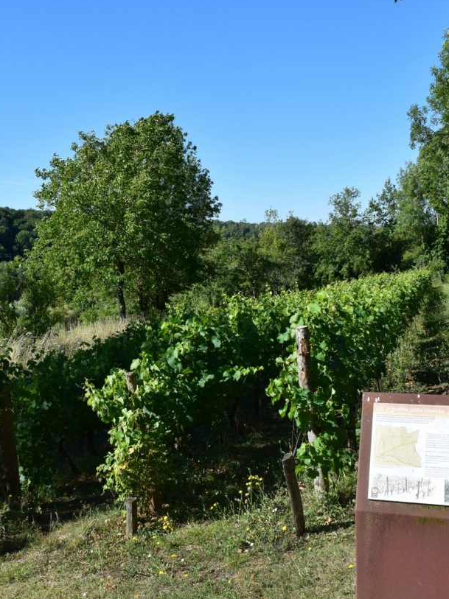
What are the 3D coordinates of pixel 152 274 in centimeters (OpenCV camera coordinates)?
(-277, -97, 2022)

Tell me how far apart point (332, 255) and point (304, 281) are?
3.67 meters

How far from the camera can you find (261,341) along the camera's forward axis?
7.25 metres

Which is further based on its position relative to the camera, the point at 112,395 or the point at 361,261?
the point at 361,261

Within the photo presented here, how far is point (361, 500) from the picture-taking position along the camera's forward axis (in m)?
2.87

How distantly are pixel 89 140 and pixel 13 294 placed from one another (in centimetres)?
921

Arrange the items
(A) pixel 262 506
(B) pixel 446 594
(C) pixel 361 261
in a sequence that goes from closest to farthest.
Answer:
1. (B) pixel 446 594
2. (A) pixel 262 506
3. (C) pixel 361 261

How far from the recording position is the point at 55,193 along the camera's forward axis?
23.4 m

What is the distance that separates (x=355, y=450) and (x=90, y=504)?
9.38 ft

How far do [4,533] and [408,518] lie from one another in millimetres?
3675

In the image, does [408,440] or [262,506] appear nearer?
[408,440]

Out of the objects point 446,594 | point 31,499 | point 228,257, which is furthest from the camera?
point 228,257

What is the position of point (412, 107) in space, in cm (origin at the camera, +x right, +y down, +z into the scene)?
(1279, -1304, 3533)

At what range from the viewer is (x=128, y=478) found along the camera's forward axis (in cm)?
462

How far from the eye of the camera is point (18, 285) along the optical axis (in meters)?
19.7

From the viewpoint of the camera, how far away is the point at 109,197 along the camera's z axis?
65.6 feet

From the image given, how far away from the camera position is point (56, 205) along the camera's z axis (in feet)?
73.1

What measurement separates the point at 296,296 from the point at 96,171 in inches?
526

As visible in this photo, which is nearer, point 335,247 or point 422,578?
point 422,578

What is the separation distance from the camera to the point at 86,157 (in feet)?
77.7

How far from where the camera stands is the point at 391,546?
9.20ft

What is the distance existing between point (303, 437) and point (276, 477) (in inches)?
41.4

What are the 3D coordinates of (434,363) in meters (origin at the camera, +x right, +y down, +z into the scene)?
(4.15, 1.27, 10.25)
